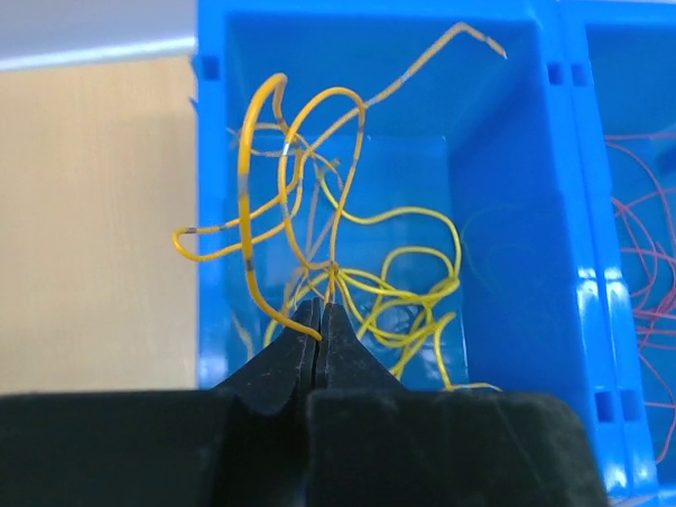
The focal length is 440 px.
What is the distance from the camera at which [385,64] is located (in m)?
0.21

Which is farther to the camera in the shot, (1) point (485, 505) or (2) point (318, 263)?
(2) point (318, 263)

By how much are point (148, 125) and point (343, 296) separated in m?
0.16

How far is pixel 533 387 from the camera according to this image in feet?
0.64

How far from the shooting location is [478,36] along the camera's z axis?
0.19m

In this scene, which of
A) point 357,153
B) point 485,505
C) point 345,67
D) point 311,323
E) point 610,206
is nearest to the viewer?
point 485,505

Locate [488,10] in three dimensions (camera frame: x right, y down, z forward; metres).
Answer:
(0.063, -0.102, 0.185)

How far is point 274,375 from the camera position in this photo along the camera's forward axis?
0.275 ft

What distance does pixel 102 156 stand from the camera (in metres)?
0.27

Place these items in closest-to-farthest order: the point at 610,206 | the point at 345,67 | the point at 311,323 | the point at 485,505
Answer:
the point at 485,505 < the point at 311,323 < the point at 610,206 < the point at 345,67

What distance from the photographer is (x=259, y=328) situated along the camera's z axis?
0.800ft

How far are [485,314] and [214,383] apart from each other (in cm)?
15.5

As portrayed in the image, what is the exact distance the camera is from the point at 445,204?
0.28 m

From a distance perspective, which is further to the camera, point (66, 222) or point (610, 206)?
point (66, 222)

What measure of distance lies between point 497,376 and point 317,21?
0.625 feet

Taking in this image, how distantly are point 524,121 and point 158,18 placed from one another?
0.740 feet

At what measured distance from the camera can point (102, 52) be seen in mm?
283

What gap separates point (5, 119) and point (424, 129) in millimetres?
259

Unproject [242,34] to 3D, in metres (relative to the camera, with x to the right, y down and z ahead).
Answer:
(-0.040, -0.092, 0.184)

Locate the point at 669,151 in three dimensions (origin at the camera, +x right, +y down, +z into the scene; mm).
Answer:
(225, -69, 294)

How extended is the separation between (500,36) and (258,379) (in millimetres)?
185

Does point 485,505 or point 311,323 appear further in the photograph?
point 311,323

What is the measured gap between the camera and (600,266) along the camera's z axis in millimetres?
169
